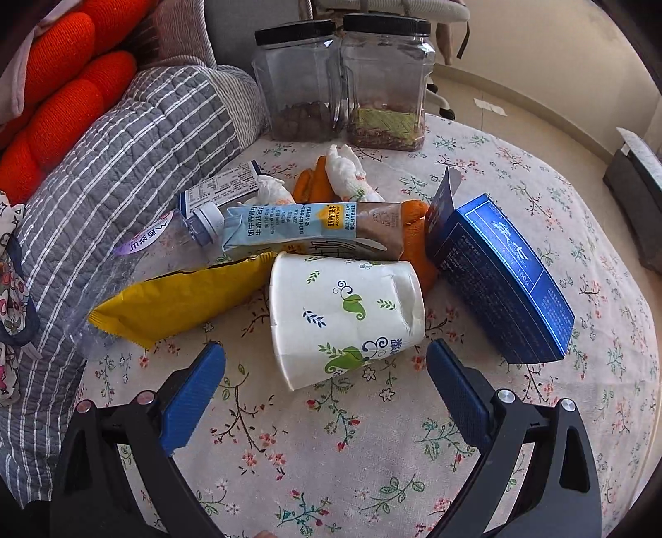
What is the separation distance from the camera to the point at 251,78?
0.812 ft

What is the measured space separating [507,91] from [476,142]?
4.595ft

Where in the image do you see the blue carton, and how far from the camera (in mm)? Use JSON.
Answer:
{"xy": [499, 275], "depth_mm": 118}

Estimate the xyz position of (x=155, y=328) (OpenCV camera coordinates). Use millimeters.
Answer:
(-120, 38, 147)

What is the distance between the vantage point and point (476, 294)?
143mm

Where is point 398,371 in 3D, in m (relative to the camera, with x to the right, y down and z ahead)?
(0.047, 0.063, 0.154)

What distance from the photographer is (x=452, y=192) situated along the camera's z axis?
0.450 ft

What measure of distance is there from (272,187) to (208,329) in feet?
0.414

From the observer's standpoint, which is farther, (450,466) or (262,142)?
(262,142)

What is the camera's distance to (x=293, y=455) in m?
0.132

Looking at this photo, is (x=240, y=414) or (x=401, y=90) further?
(x=401, y=90)

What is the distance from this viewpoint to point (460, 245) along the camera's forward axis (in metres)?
0.136

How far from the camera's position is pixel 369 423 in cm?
13.9

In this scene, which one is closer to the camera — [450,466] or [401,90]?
[450,466]

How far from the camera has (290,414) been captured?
5.73 inches

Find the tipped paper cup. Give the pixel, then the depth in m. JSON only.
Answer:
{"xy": [346, 315], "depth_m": 0.127}

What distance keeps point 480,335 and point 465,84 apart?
5.389ft

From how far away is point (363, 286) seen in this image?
13.2cm

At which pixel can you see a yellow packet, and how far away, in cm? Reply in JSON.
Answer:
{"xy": [182, 300], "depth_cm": 13.5}

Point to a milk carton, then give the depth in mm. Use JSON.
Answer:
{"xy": [306, 232], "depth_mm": 149}

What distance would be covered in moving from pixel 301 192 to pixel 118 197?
17.9 centimetres
